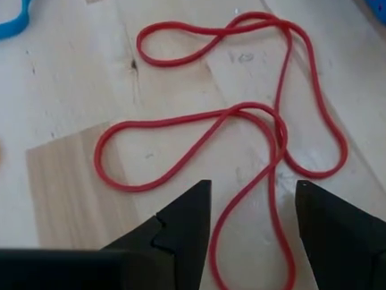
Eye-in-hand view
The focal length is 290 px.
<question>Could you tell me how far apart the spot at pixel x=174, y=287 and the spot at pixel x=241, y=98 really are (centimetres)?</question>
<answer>Estimated: 9.0 cm.</answer>
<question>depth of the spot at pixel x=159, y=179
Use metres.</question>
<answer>Somewhere near 0.121 m.</answer>
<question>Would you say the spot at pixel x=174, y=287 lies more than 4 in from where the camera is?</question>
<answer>nope</answer>
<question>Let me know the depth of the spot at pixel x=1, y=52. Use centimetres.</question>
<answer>15.7 cm or so.</answer>
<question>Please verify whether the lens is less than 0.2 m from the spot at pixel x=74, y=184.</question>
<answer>yep</answer>
